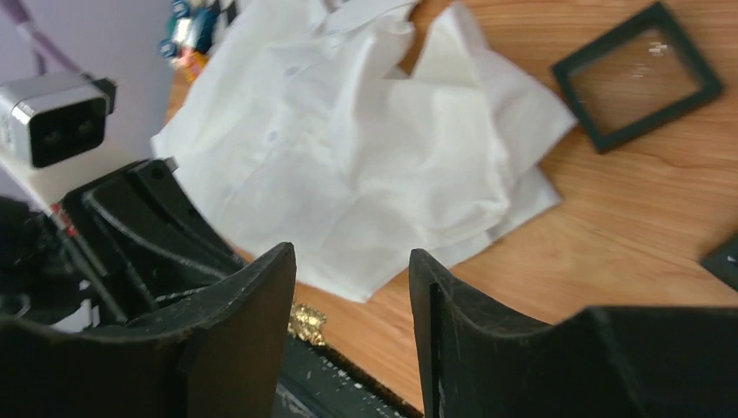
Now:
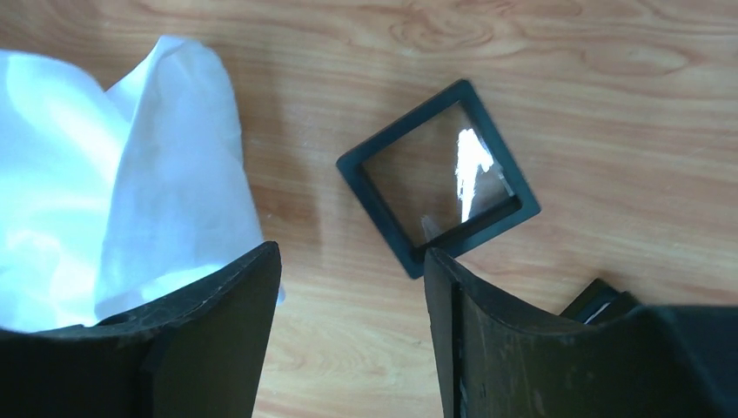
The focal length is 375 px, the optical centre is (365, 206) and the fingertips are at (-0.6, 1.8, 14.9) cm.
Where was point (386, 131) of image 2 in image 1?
[581, 51]
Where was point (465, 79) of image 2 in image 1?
[658, 2]
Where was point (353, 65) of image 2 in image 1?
[574, 18]
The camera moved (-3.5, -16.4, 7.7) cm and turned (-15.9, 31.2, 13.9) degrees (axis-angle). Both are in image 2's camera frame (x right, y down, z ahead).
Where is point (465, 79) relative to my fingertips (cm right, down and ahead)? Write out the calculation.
Same point in image 1: (658, 2)
Lens distortion: small
With the camera's turn undone = (658, 2) rotated by (15.9, -31.2, -13.9) degrees = (375, -140)
Shift in y = -140 − 79 = -219 px
Pixels from centre = -140 − 206 = -346 px
Depth = (focal length × move down − pixels from centre × move ahead) / shift = (375 × (-16.4) − (-346) × 7.7) / (-219) = (-6150 − (-2664.2)) / (-219) = -3485.8 / (-219) = 15.9 cm
Right of the camera = (x − centre x) × depth / focal length = (465 − 365) × 15.9 / 375 = 4.2 cm
Down from the camera = (y − centre y) × depth / focal length = (79 − 206) × 15.9 / 375 = -5.4 cm
From the fingertips = (right, down, depth) − fingertips = (4.2, -5.4, 15.9) − (-0.6, 1.8, 14.9) = (4.8, -7.2, 1.0) cm
Between the fingers? no
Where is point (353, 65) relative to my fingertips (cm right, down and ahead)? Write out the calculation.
Same point in image 1: (574, 18)
Lens distortion: small
With the camera's turn undone = (574, 18) rotated by (15.9, -31.2, -13.9) degrees = (303, -131)
Shift in y = -131 − 65 = -196 px
Pixels from centre = -131 − 206 = -337 px
Depth = (focal length × move down − pixels from centre × move ahead) / shift = (375 × (-16.4) − (-337) × 7.7) / (-196) = (-6150 − (-2594.9)) / (-196) = -3555.1 / (-196) = 18.1 cm
Right of the camera = (x − centre x) × depth / focal length = (353 − 365) × 18.1 / 375 = -0.6 cm
Down from the camera = (y − centre y) × depth / focal length = (65 − 206) × 18.1 / 375 = -6.8 cm
From the fingertips = (right, down, depth) − fingertips = (-0.6, -6.8, 18.1) − (-0.6, 1.8, 14.9) = (0.0, -8.6, 3.2) cm
Between the fingers? no
